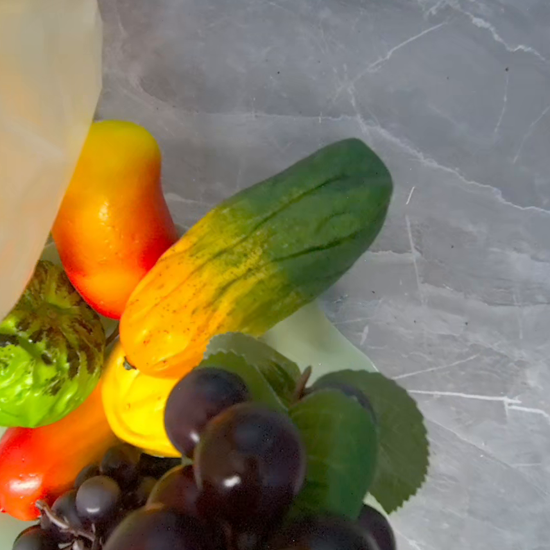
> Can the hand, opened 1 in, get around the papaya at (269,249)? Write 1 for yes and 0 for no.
0
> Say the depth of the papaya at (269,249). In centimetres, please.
about 16.0 cm
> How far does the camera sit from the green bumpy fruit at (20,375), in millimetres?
about 164 mm
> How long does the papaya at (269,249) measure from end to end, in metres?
about 0.123 m
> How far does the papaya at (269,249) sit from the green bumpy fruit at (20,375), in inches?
about 4.1 in
